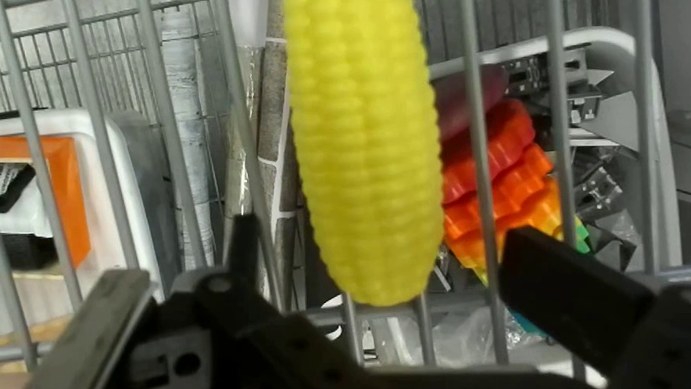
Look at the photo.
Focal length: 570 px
Quick one: depth of the surface at x=55, y=14? [meters] No need to be exact. Number only.

0.84

Less than 0.08 meters between the lens and the surface at x=303, y=162?

nope

The surface at x=28, y=383 and the surface at x=190, y=83: which one is nearer to the camera?

surface at x=28, y=383

Which of the surface at x=542, y=203 or the surface at x=688, y=334 is the shorter distance from the camera?

surface at x=688, y=334

